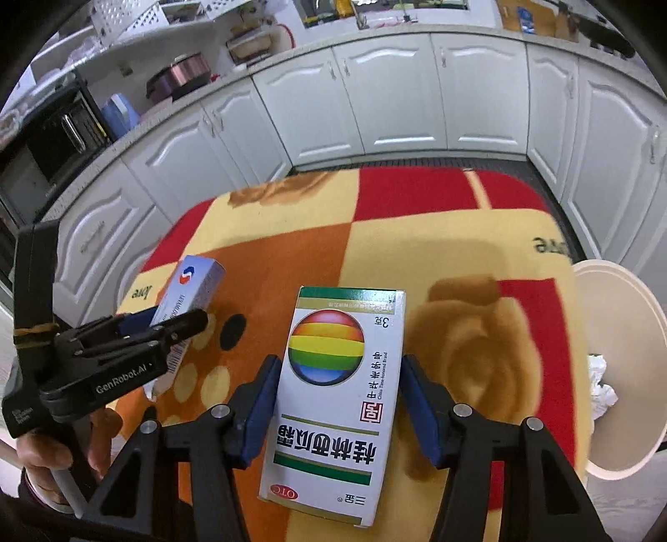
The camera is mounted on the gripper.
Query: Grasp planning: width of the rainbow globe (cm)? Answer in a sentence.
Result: A grasp on the rainbow globe requires a jaw opening of about 3.2 cm.
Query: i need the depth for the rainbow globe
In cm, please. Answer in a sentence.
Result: From the lens, the rainbow globe is about 10.4 cm away.
